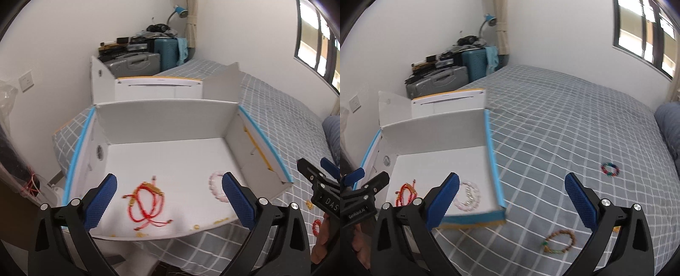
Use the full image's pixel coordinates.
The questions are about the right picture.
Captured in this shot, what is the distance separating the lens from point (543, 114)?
541 mm

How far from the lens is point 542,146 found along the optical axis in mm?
375

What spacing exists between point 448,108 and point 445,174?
0.301 metres

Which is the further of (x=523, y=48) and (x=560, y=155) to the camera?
(x=523, y=48)

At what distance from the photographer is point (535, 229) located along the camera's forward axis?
0.660ft

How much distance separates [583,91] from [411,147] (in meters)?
0.998

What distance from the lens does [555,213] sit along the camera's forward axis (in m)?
0.223

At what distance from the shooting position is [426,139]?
11.82 inches

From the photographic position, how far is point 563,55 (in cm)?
90.1

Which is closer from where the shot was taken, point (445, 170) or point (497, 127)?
point (445, 170)

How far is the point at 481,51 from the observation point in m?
0.869

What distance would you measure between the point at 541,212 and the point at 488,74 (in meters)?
1.085

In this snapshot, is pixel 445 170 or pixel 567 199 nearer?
pixel 567 199

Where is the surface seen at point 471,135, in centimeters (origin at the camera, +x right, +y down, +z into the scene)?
(-10.9, -0.8, 33.0)

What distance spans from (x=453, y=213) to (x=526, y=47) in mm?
1310

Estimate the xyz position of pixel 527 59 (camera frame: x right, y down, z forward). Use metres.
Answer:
(0.138, -0.748, 1.087)

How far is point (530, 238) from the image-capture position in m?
0.187
